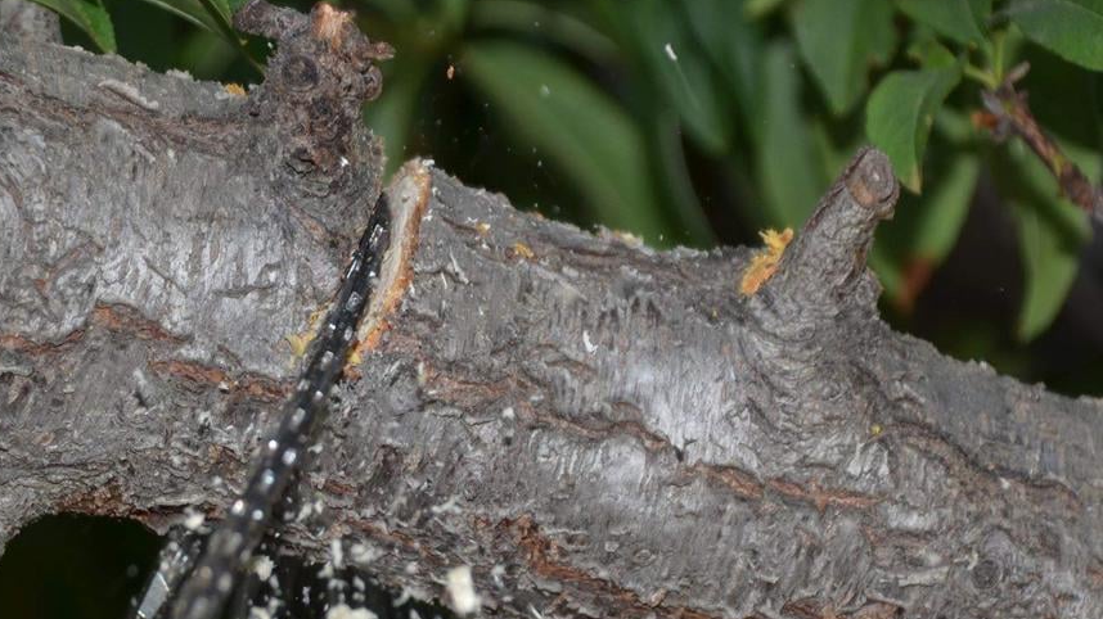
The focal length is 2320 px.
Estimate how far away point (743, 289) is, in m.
0.51
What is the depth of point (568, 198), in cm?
77.6
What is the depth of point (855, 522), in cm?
50.4
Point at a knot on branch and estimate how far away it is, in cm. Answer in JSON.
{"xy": [834, 249], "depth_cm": 48.7}
